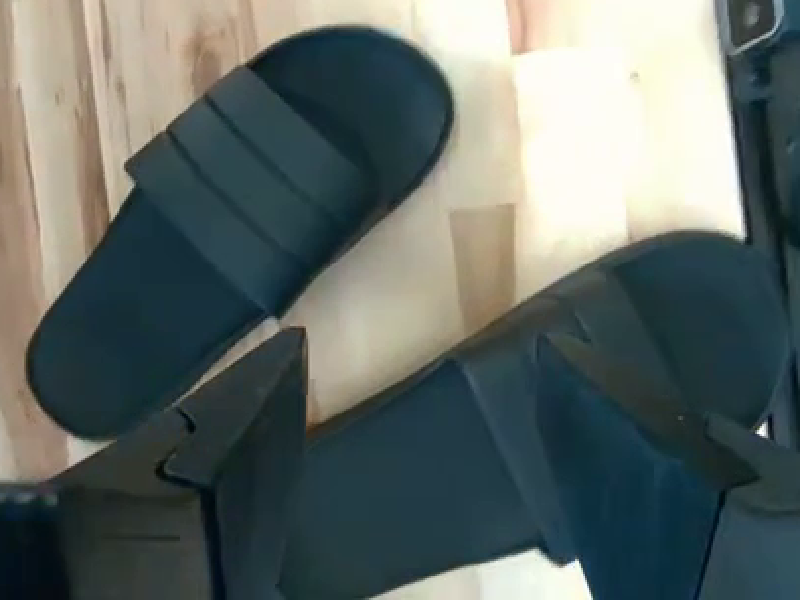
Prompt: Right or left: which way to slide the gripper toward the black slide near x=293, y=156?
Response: left

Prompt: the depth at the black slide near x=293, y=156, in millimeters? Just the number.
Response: 273

